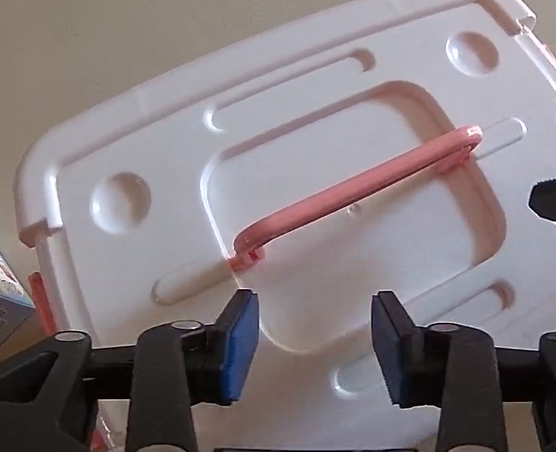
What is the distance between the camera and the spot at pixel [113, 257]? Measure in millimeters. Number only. 196
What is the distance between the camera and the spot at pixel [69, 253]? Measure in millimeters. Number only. 196
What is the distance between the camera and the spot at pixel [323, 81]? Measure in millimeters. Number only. 214
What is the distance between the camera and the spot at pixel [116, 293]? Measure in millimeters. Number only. 191
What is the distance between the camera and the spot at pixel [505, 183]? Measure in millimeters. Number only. 193
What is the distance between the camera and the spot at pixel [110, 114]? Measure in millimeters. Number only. 211
